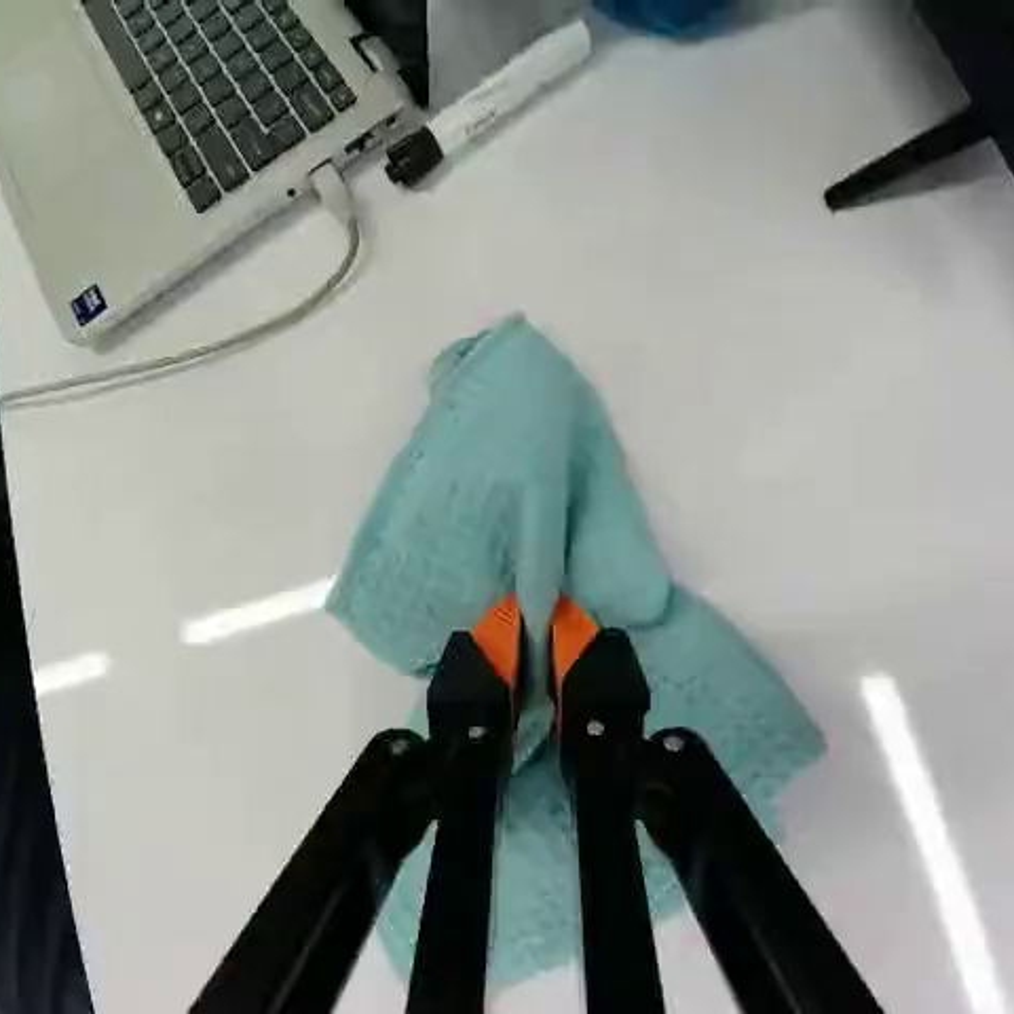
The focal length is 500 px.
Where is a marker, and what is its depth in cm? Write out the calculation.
Pixel: (565, 47)
Endpoints: (389, 176), (588, 31)
Size in pixels = sqrt((588 - 389)^2 + (176 - 31)^2) = 246 px
Actual size: about 11.9 cm
Depth = focal length * actual size / size in pixels = 500 * 11.9 / 246 = 24.2 cm
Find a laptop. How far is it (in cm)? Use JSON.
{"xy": [153, 125], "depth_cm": 26.6}
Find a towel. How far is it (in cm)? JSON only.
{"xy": [508, 495], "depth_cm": 19.8}
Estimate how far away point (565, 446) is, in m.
0.20
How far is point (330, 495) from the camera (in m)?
0.24
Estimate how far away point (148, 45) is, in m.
0.28
